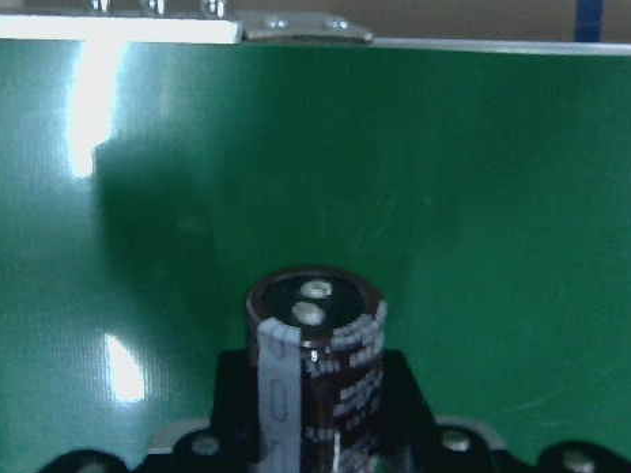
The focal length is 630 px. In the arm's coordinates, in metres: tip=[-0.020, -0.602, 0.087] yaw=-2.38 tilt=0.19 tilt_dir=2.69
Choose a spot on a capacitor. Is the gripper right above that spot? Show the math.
Capacitor: at (316, 317)
Where the gripper would land: (309, 389)
Offset right in the picture ~ -0.001 m
Offset up in the picture ~ 0.032 m
Picture right, in the arm's axes = (cos(yaw), sin(yaw)) = (cos(-2.38), sin(-2.38)) = (-0.724, -0.690)
Picture up, in the arm's axes = (-sin(yaw), cos(yaw)) = (0.690, -0.724)
Move = offset right * picture right + offset up * picture up = -0.001 * (-0.724, -0.690) + 0.032 * (0.690, -0.724) = (0.023, -0.022) m
New position = tip + move = (-0.020, -0.602) + (0.023, -0.022) = (0.003, -0.624) m
Distance to move = sqrt(0.023**2 + (-0.022)**2) = 0.032 m
Lined up (within 0.02 m)? 0.032 >= 0.02, so no
